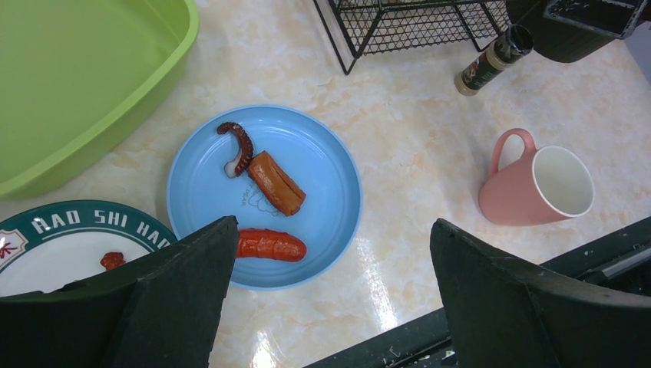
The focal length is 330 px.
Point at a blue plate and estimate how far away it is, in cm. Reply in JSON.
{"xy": [322, 161], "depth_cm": 39.0}
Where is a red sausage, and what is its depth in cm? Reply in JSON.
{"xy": [271, 245], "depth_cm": 32.4}
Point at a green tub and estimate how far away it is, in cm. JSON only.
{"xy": [77, 77], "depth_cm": 34.9}
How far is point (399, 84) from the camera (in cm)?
46.5
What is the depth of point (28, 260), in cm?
28.5
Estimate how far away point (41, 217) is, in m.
0.287
